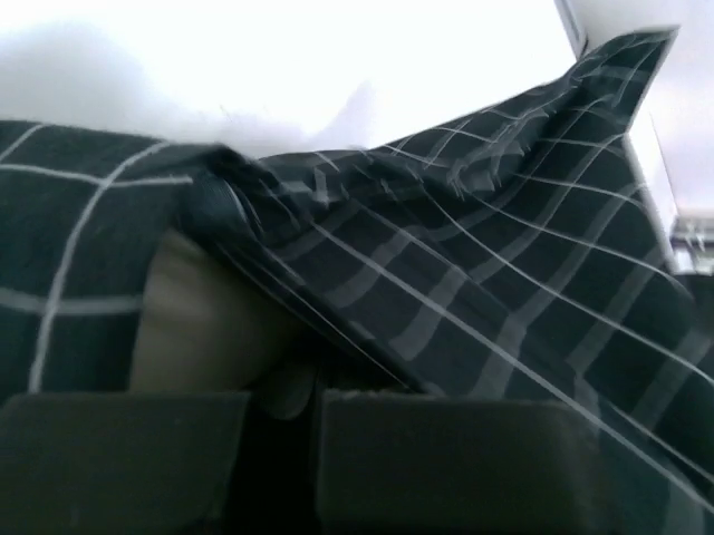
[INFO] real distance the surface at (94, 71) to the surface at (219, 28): 6 centimetres
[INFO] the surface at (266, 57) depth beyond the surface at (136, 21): 4 centimetres
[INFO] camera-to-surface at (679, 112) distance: 54 centimetres
